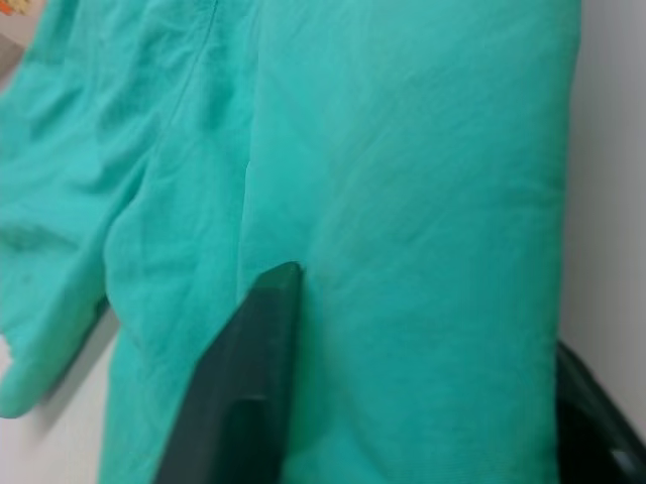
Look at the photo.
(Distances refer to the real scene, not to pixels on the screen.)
[request] how far is it point (295, 143) to point (400, 319)
[reply] About 6.0 centimeters.
[request] does point (396, 279) sit further than 2.8 centimeters away from the lens
[reply] Yes.
[request] point (46, 15) vs point (295, 143), which is further away
[reply] Point (46, 15).
[request] Give an estimate of the distance between point (236, 25) and point (46, 15).
[reply] About 22.2 centimeters.
[request] Point (601, 409) is how far from the camera?
[reply] About 6.4 centimeters.
[request] distance from camera to point (236, 25)?
[reply] About 14.8 centimeters.
